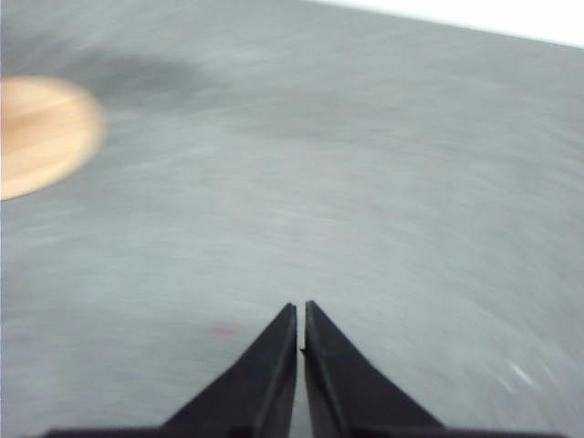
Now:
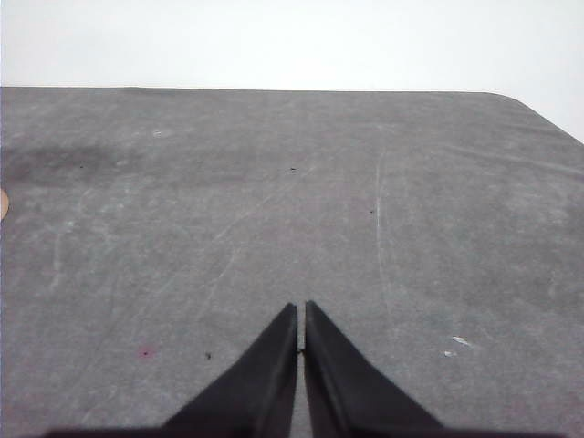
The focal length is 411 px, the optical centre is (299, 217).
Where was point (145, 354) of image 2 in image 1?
[224, 332]
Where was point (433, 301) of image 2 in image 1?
[502, 324]
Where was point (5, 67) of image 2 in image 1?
out of view
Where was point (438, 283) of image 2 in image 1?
[510, 304]
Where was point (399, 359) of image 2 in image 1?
[460, 383]
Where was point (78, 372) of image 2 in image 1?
[164, 341]
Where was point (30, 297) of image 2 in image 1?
[117, 249]
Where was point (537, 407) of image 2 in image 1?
out of view
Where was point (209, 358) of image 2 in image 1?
hidden
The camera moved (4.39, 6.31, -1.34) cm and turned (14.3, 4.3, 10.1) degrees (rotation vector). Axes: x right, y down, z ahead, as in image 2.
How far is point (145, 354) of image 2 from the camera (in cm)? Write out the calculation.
In image 1: (224, 332)
Lens distortion: small
With the camera's turn undone = (224, 332) rotated by (-14.3, -4.3, -10.1) degrees = (215, 473)
Shift in y = 473 − 354 = 119 px
Pixels from centre = 473 − 217 = 256 px
Depth = (focal length × move down − pixels from centre × move ahead) ÷ shift = (411 × 6.31 − 256 × (-1.34)) ÷ 119 = (2593.41 − (-343.04)) ÷ 119 = 2936.45 ÷ 119 = 24.7 cm
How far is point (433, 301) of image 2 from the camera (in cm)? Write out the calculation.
In image 1: (502, 324)
Lens distortion: small
With the camera's turn undone = (502, 324) rotated by (-14.3, -4.3, -10.1) degrees = (507, 398)
Shift in y = 398 − 301 = 97 px
Pixels from centre = 398 − 217 = 181 px
Depth = (focal length × move down − pixels from centre × move ahead) ÷ shift = (411 × 6.31 − 181 × (-1.34)) ÷ 97 = (2593.41 − (-242.54)) ÷ 97 = 2835.95 ÷ 97 = 29.2 cm
